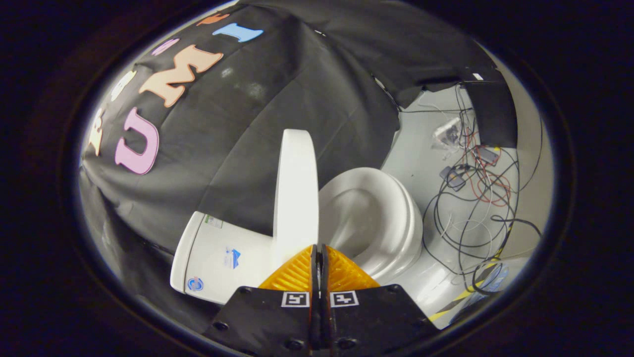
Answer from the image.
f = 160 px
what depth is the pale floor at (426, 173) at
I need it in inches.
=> Judging by eye, the pale floor at (426, 173) is 25.2 inches from the camera.
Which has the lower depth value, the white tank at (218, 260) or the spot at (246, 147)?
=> From the camera's viewpoint, the closer of the white tank at (218, 260) and the spot at (246, 147) is the white tank at (218, 260).
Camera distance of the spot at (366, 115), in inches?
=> The spot at (366, 115) has a depth from the camera of 30.7 inches.
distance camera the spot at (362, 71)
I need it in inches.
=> From the viewpoint of this photo, the spot at (362, 71) is 28.7 inches away.
